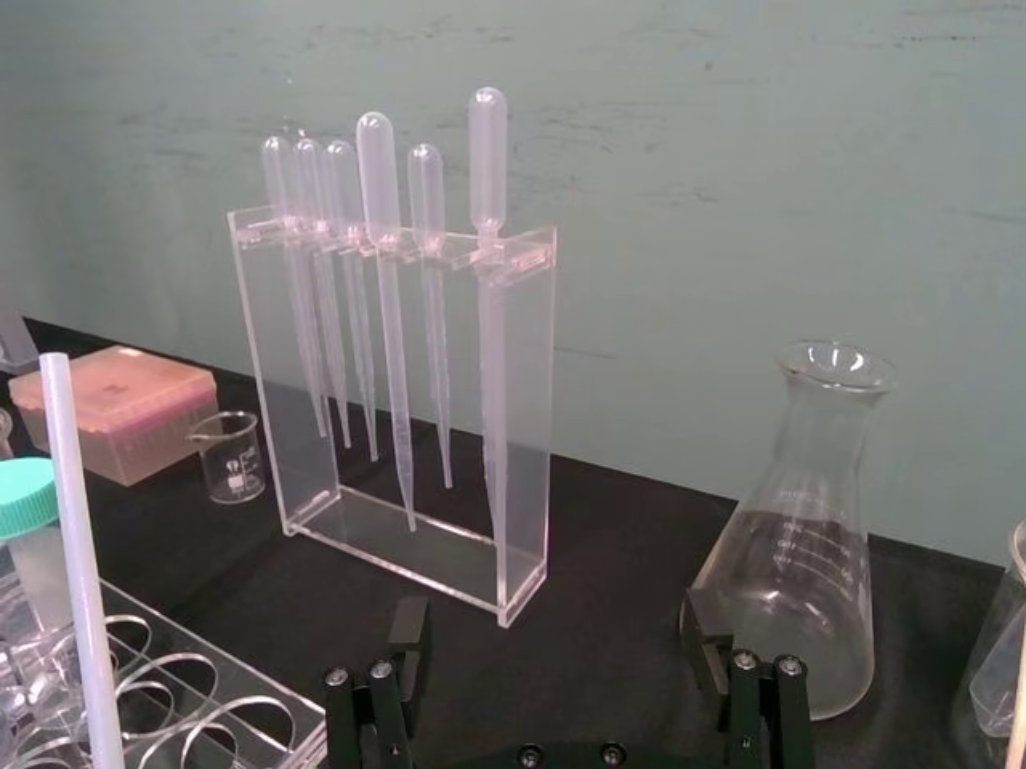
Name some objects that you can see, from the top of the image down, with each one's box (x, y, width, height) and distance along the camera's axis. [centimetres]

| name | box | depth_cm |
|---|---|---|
| plastic transfer pipette | [468, 88, 40, 452] | 23.3 |
| plastic transfer pipette | [356, 112, 59, 420] | 24.8 |
| plastic transfer pipette | [261, 136, 66, 301] | 29.1 |
| plastic transfer pipette | [295, 138, 56, 311] | 28.0 |
| plastic transfer pipette | [327, 141, 51, 320] | 26.7 |
| plastic transfer pipette | [407, 144, 45, 345] | 24.4 |
| clear acrylic pipette rack | [228, 207, 328, 421] | 24.8 |
| glass erlenmeyer flask | [694, 341, 199, 378] | 25.1 |
| pink plastic box | [10, 346, 208, 139] | 41.9 |
| small glass beaker | [188, 412, 77, 93] | 39.3 |
| clear glass beaker | [952, 521, 74, 248] | 24.8 |

